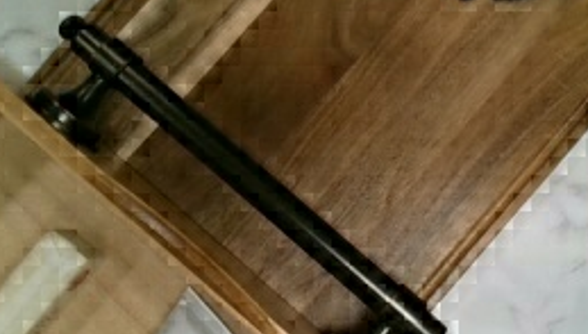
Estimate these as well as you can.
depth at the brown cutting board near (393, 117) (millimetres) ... 473
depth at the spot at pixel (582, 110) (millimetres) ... 455
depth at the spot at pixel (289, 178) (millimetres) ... 482
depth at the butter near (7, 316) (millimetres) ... 444
